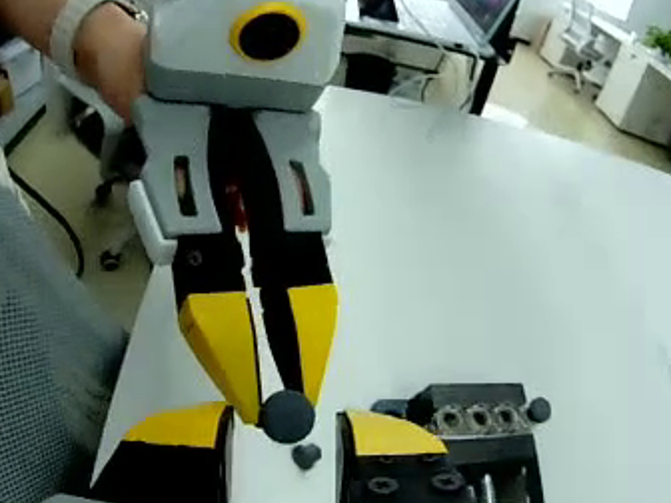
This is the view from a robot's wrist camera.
In this image, which is closer: point (318, 62) or point (470, 282)? point (318, 62)
How far is point (302, 386) away from point (470, 282) in cm? A rough figure will do. 30
Verify: point (274, 0) has smaller depth from the camera than point (632, 150). Write 1 for yes and 0 for no. 1
How much distance lies between point (318, 62) and point (632, 150), point to point in cm? A rough figure will do. 370
